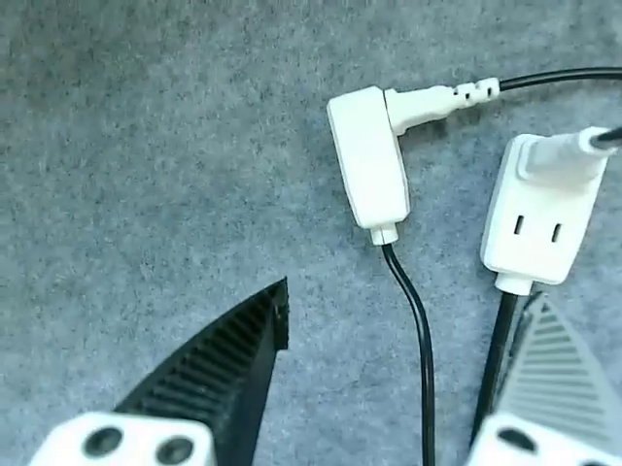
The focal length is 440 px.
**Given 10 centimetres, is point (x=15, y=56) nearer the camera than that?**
Nope

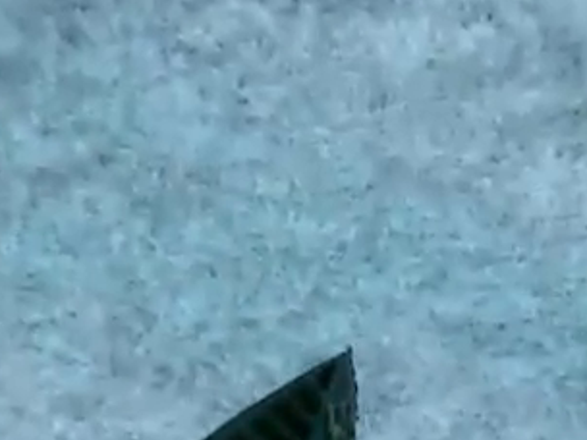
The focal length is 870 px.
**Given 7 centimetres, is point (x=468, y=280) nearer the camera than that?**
Nope

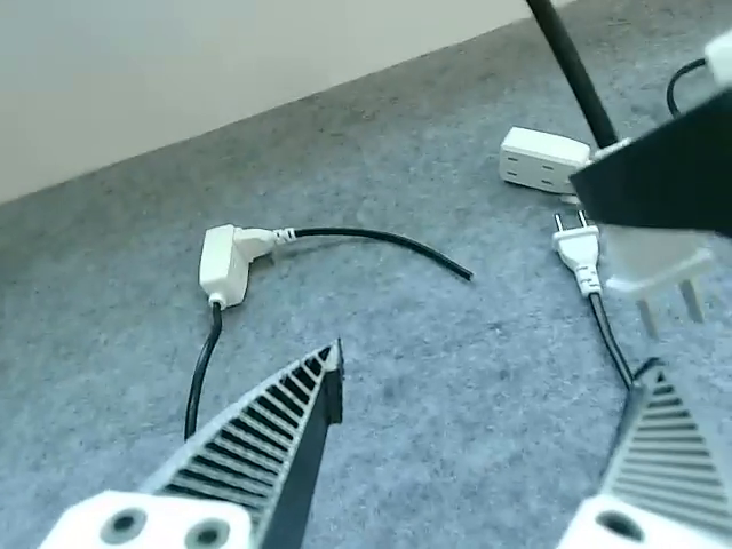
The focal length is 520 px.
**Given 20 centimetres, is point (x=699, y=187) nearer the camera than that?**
Yep

